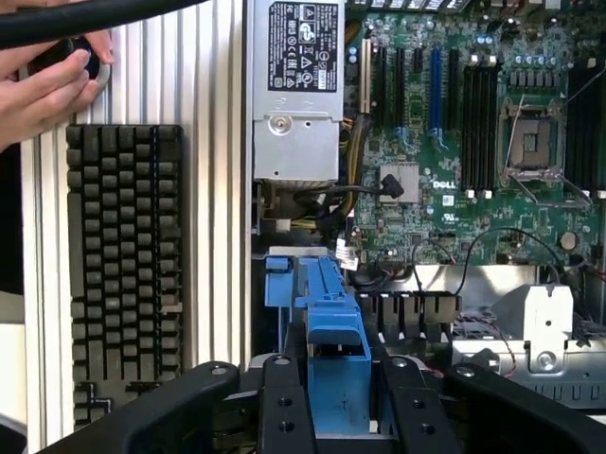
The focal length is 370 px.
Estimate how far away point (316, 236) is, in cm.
36.7
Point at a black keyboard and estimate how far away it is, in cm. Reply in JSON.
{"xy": [125, 167], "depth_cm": 40.4}
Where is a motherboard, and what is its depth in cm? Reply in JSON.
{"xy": [483, 98], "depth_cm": 42.4}
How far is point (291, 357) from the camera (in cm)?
11.0
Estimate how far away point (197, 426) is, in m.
0.09
